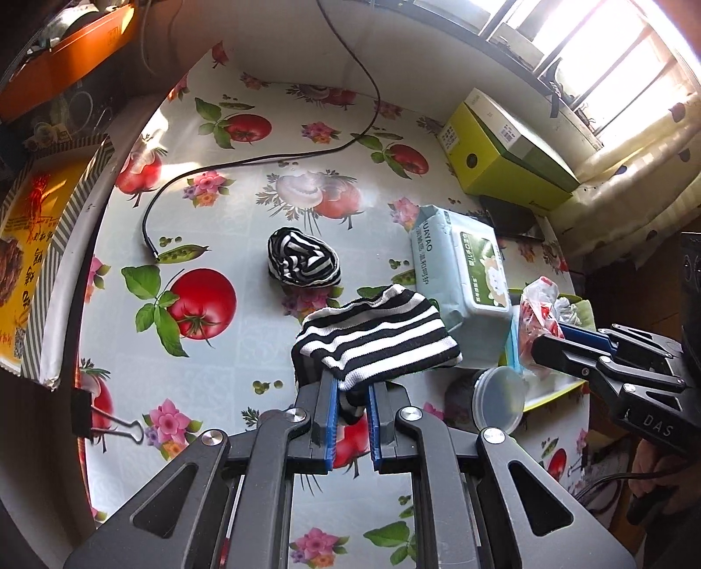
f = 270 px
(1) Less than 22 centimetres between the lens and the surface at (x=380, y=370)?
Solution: Yes
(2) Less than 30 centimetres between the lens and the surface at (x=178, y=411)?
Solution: Yes
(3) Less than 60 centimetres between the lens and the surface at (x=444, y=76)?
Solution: Yes
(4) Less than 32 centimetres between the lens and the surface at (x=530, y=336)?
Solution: Yes
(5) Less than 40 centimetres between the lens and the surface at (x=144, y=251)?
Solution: Yes
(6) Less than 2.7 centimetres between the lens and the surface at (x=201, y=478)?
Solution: No
